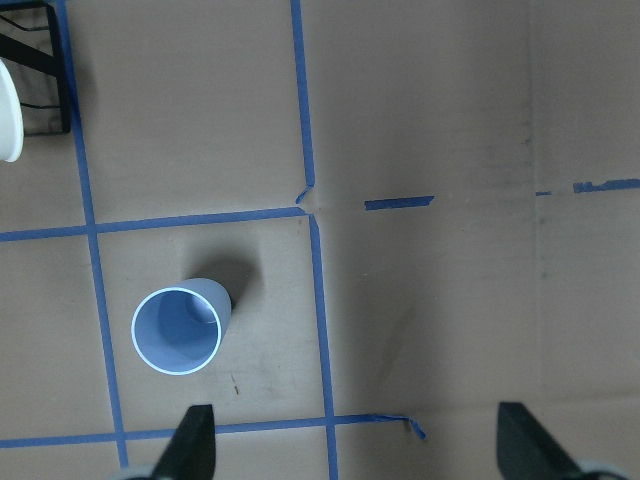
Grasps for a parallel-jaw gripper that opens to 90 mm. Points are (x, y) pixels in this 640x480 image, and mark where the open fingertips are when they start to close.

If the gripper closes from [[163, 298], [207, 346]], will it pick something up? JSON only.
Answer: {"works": false, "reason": "too_narrow"}

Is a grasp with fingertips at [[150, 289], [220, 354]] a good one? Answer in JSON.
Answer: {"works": true}

